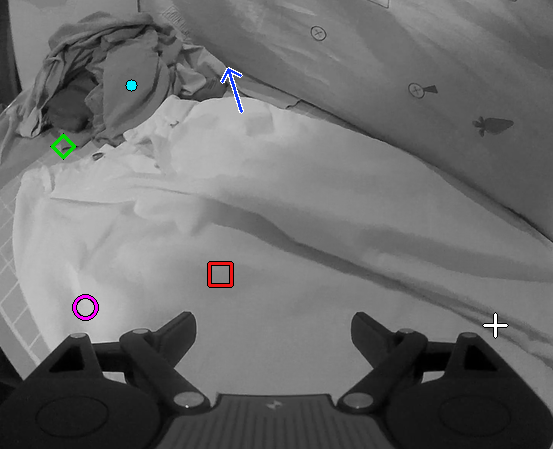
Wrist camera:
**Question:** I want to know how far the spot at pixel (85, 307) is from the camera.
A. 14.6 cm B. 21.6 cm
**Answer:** B

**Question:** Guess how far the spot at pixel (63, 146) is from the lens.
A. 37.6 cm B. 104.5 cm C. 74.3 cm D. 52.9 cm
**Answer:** A

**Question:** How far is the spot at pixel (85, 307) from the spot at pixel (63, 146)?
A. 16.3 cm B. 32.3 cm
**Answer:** B

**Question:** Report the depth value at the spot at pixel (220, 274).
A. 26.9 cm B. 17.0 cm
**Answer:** A

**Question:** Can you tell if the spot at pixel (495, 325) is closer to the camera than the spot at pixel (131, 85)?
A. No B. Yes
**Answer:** B

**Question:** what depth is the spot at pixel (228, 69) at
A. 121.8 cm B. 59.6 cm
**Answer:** B

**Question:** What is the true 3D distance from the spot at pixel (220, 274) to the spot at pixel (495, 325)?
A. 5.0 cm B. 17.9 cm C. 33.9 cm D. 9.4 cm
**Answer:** C

